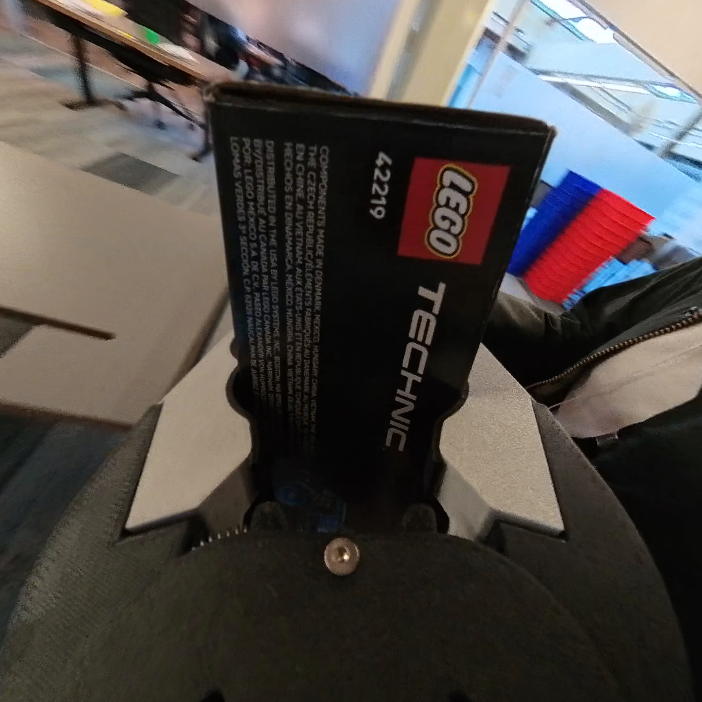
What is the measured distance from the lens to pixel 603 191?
137.29 inches

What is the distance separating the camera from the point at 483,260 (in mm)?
66

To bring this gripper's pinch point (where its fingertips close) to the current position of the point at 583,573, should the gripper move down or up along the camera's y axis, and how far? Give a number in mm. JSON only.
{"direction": "down", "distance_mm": 53}

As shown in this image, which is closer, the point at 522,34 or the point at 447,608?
the point at 447,608

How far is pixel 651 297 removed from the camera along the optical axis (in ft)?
1.09

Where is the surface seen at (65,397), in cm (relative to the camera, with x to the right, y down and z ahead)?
(-46.6, 7.7, 48.1)

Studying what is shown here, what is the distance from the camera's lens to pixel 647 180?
4.11 meters

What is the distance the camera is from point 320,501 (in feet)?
0.37

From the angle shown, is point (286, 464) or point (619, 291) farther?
point (619, 291)

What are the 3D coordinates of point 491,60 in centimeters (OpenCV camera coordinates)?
(152.4, -314.5, 319.3)

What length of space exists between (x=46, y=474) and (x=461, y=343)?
1.40 metres

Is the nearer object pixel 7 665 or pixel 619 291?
pixel 7 665

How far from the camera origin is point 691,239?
3957 mm

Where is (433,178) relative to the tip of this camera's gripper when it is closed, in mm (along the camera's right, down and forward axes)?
(17, -20, -94)

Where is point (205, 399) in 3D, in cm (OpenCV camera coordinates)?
(-4.4, 1.5, 8.9)

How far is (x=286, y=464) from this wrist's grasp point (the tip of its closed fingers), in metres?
0.08

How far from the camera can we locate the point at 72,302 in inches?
23.41

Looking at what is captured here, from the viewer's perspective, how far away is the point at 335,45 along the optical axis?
10.697ft

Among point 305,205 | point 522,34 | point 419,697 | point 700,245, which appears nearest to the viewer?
point 419,697

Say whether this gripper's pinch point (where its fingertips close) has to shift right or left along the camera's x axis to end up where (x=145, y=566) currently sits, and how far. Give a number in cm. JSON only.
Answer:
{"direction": "left", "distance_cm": 3.6}

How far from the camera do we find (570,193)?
3.57 m

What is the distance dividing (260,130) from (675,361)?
0.38m

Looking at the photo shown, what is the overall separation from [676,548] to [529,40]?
16.483 ft

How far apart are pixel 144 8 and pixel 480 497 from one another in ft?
14.77

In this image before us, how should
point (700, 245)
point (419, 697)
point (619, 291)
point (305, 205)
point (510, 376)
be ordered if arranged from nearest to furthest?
1. point (419, 697)
2. point (305, 205)
3. point (510, 376)
4. point (619, 291)
5. point (700, 245)

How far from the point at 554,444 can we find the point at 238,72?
18.996ft
